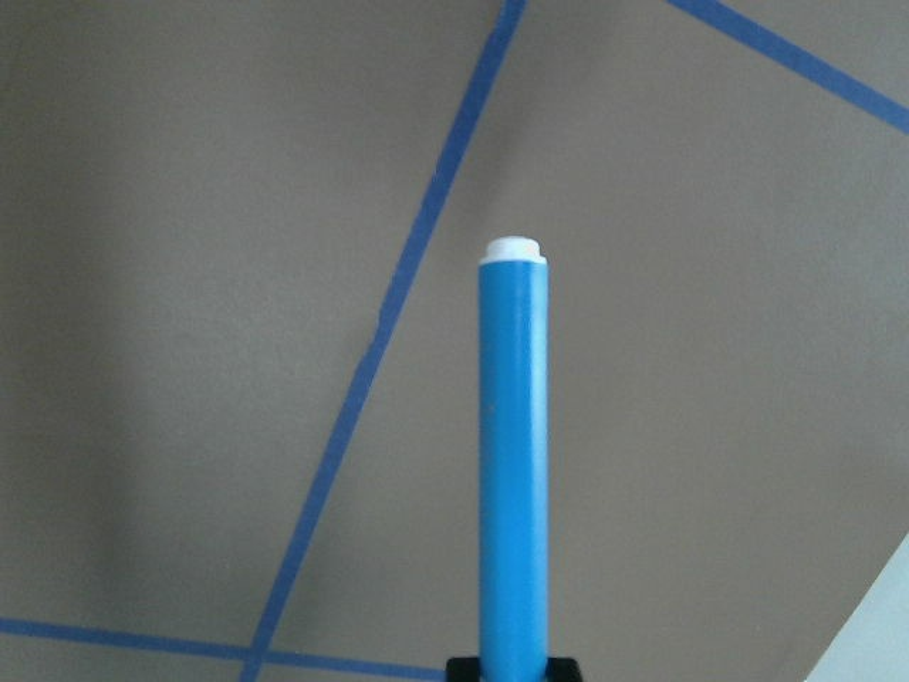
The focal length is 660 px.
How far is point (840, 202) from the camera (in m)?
0.353
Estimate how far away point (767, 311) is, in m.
0.372
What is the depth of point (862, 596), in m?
0.471
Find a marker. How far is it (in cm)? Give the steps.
Position in the image: (513, 269)
Endpoints: (480, 459), (546, 459)
Span in pixels = 546 - 480 = 66 px
Real span ~ 1.4 cm
Distance from the camera = focal length * real span / span in pixels = 660 * 1.4 / 66 = 14.0 cm
